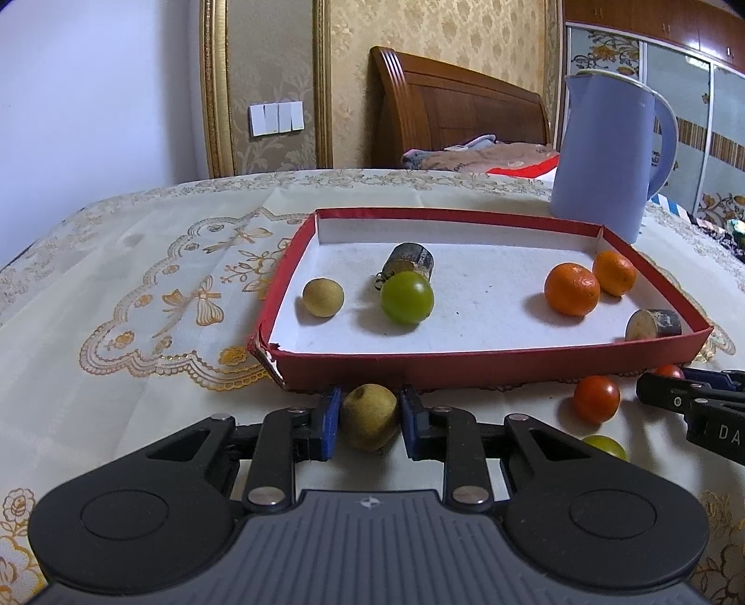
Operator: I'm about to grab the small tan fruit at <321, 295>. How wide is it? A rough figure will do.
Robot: about 3 centimetres
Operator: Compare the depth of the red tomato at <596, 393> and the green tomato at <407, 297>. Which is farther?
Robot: the green tomato
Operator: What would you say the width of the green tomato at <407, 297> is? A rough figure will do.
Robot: about 3 centimetres
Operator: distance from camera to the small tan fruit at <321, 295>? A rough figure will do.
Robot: about 22 centimetres
